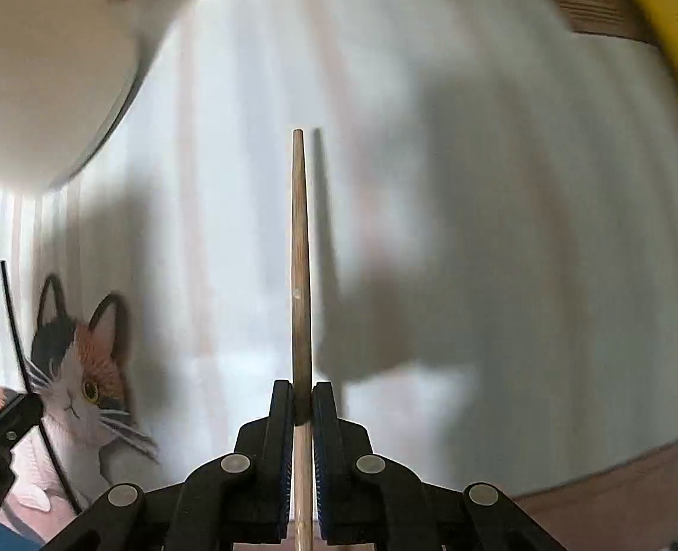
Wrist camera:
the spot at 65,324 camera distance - 0.186 m.
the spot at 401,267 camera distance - 0.156 m.
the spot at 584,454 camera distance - 0.122 m.
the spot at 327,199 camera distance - 0.164 m.
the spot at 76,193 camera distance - 0.201 m.
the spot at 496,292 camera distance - 0.147 m.
